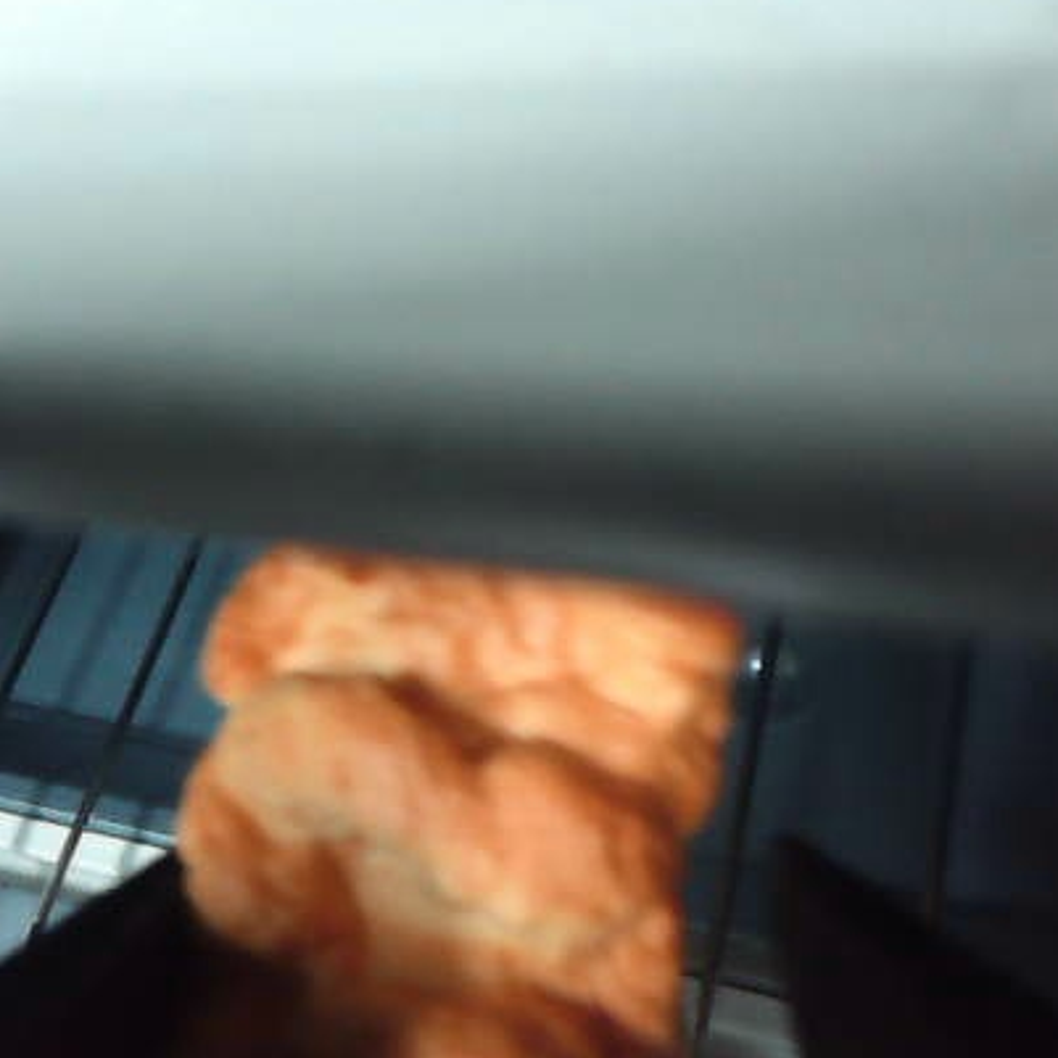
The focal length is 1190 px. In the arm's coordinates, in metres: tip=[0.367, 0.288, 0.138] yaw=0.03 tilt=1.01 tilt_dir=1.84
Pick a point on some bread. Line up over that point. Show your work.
Bread: pixel (449, 874)
Where the gripper would land: (492, 878)
Error right in the picture ≈ 0.005 m (measured in the arm's xy plane; from this camera angle, the point appears left of the landing spot)
Error up in the picture ≈ -0.008 m
Picture right, in the arm's axes = (cos(yaw), sin(yaw)) = (cos(0.03), sin(0.03)) = (1.000, 0.030)
Picture up, in the arm's axes = (-sin(yaw), cos(yaw)) = (-0.030, 1.000)
Move = error right × picture right + error up × picture up = 0.005 × (1.000, 0.030) + (-0.008) × (-0.030, 1.000) = (0.005, -0.008) m
Target = tip + move = (0.367, 0.288) + (0.005, -0.008) = (0.372, 0.280) m
Distance to move = √(0.005² + (-0.008)²) = 0.009 m
Already lined up (within 0.02 m)? 0.009 < 0.02, so yes
